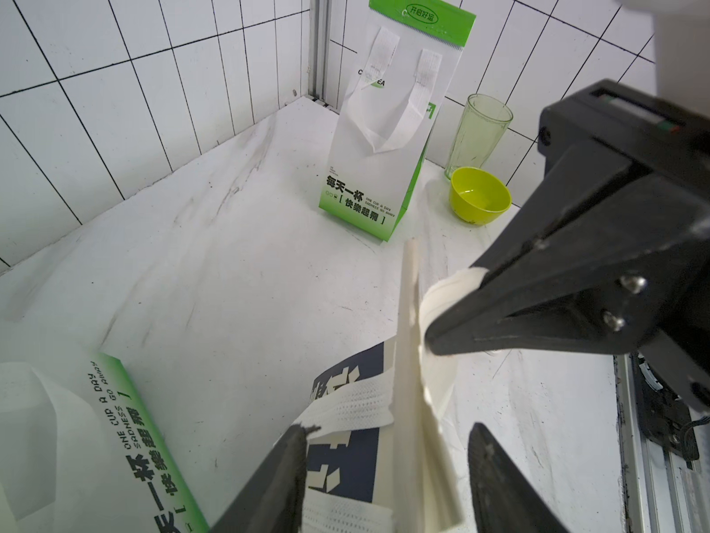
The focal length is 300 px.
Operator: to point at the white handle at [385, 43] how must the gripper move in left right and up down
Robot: 1 cm right / 15 cm up
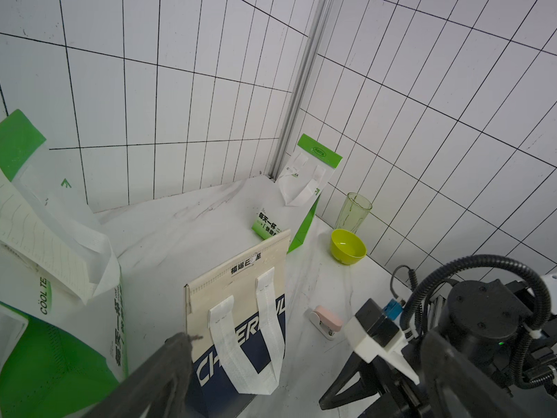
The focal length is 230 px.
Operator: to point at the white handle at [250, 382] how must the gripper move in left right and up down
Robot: 6 cm left / 19 cm down
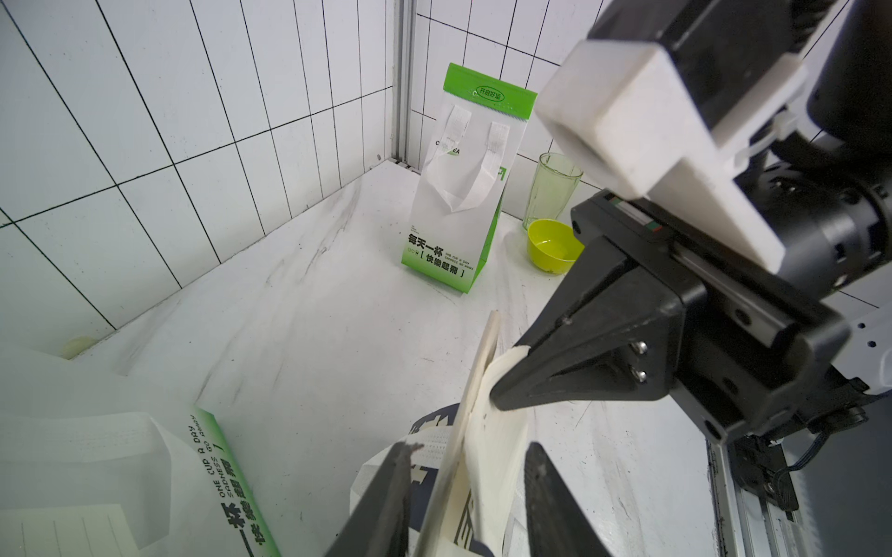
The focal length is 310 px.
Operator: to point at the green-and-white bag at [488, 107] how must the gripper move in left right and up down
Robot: 3 cm right / 9 cm up
